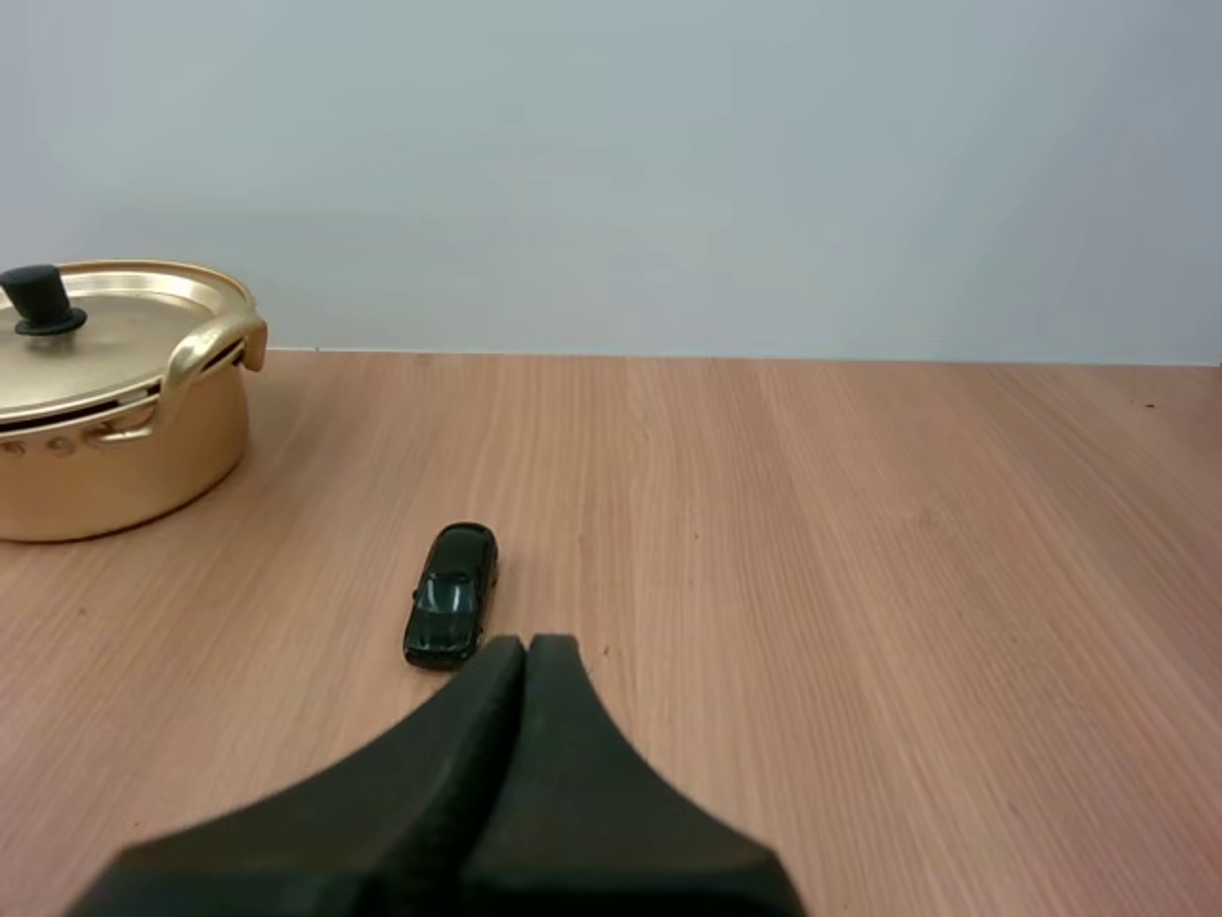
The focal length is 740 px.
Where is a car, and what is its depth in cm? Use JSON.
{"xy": [453, 595], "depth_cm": 27.8}
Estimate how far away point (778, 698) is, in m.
0.27
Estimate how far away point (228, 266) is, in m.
0.45
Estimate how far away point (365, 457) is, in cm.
37.9
